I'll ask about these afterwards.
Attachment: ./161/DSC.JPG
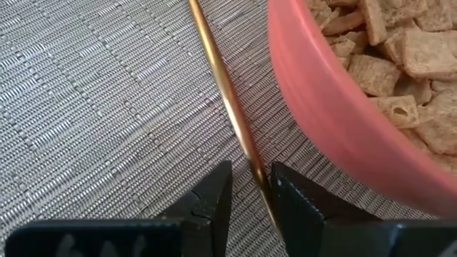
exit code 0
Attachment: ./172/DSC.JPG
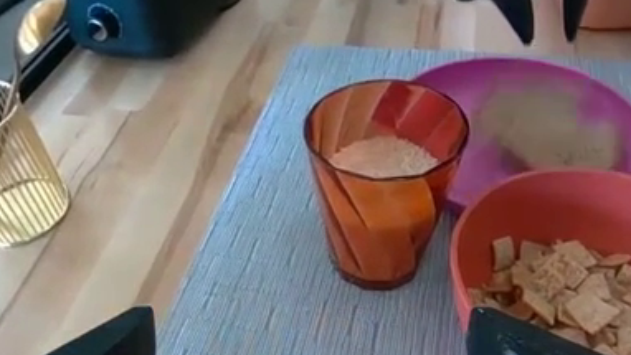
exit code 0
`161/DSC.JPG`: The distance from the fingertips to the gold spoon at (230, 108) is 32 mm.
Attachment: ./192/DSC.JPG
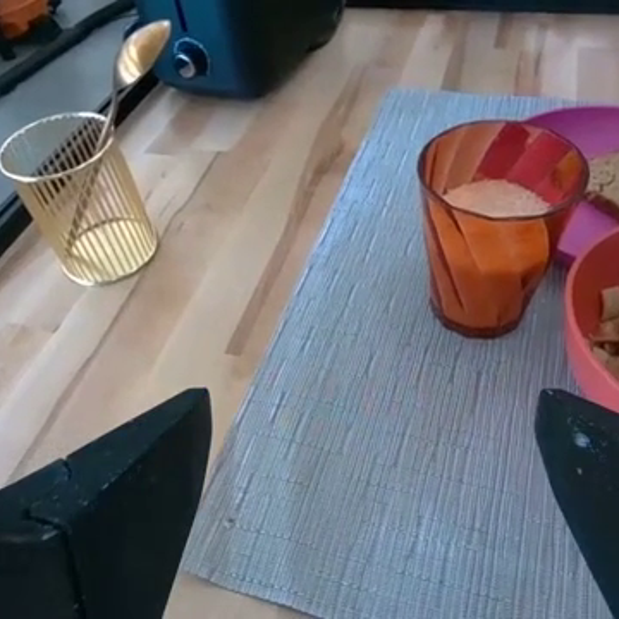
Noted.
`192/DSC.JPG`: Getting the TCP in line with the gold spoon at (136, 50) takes 128 mm to the left and 92 mm up.
